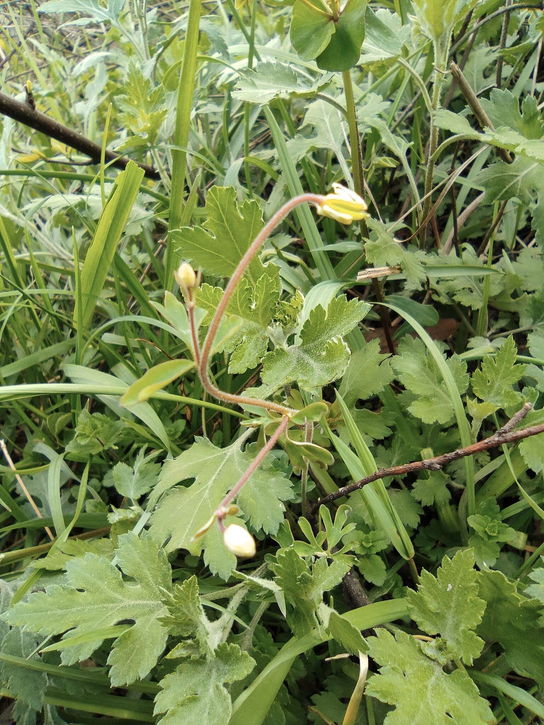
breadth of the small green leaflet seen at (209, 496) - 5.4 centimetres
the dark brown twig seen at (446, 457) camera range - 23.3 centimetres
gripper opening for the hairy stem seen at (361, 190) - 0.4 centimetres
